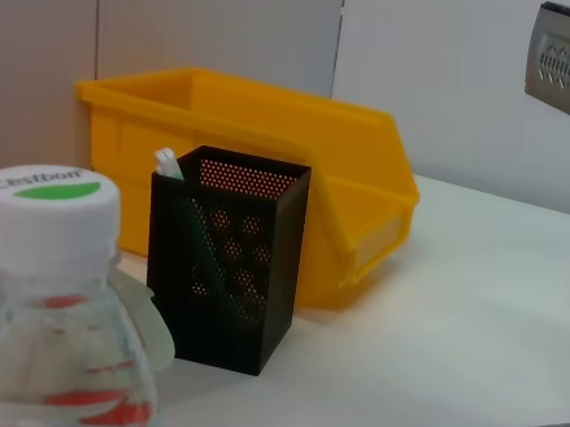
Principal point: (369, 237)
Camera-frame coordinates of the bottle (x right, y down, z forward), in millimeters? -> (-74, 36, 189)
